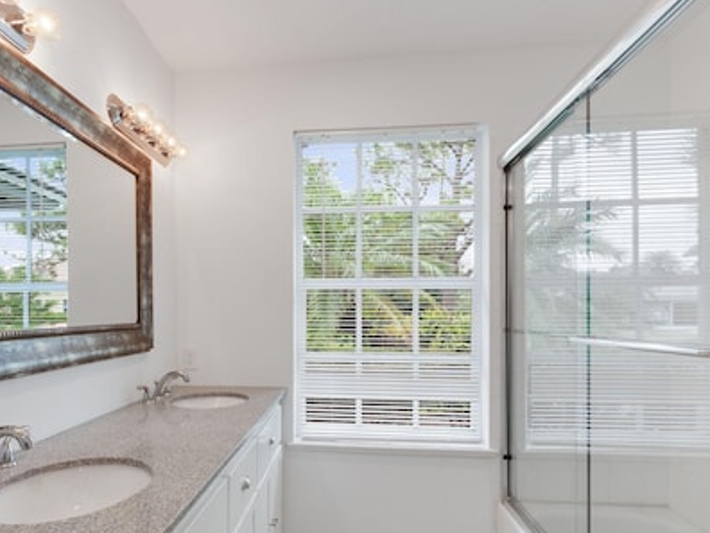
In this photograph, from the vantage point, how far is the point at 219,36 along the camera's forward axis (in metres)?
2.27

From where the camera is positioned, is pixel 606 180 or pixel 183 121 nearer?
pixel 606 180

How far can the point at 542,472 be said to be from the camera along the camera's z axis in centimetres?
212

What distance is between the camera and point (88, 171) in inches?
63.5

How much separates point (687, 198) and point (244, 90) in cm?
199

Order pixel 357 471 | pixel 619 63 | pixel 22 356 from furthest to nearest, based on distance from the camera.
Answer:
1. pixel 357 471
2. pixel 619 63
3. pixel 22 356

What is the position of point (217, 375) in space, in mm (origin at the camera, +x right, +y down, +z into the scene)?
(-725, 578, 2366)

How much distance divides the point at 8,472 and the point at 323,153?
2.07m

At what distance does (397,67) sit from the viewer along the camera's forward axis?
256 cm

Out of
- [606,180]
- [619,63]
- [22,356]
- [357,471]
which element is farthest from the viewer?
[357,471]

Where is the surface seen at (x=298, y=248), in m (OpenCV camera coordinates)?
(-0.32, -0.08, 2.58)

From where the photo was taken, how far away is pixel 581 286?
1.96 meters

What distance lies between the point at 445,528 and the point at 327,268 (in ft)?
4.73

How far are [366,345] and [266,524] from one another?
1.05m

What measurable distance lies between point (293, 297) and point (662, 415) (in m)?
1.66

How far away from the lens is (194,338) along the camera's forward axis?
239cm

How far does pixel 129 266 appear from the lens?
1.86 meters

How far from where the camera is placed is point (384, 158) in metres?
2.63

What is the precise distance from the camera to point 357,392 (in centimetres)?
249

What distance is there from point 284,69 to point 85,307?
1.63 m

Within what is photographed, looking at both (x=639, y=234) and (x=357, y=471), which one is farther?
(x=357, y=471)

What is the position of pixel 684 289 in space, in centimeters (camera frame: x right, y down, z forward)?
(119, 11, 193)

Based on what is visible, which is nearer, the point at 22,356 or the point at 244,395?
the point at 22,356
